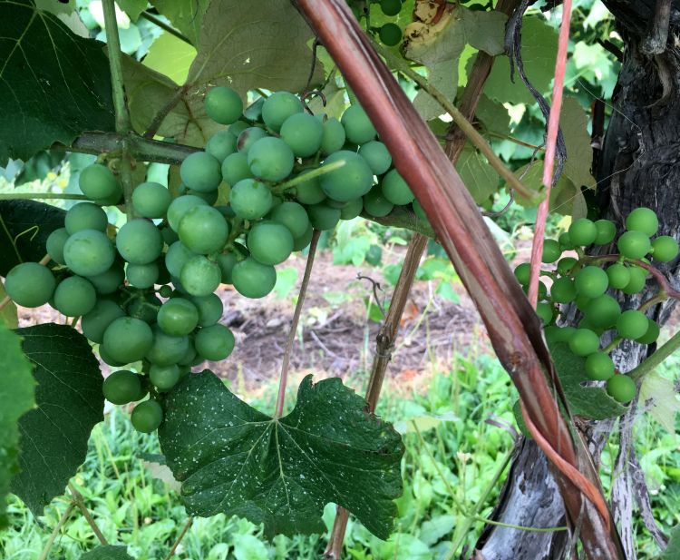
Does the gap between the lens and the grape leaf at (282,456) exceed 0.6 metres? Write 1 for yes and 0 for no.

0

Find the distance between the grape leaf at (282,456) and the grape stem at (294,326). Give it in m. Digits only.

0.044

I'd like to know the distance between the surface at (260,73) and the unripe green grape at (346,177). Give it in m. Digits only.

0.121

